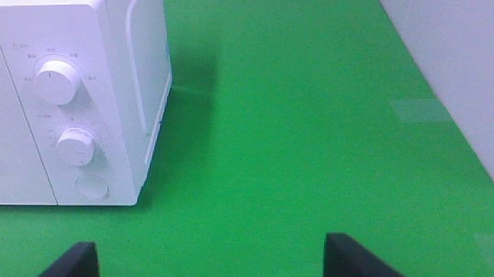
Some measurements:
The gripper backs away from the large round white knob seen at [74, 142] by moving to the right.
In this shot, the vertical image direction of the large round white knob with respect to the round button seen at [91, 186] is up.
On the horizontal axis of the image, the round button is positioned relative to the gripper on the left.
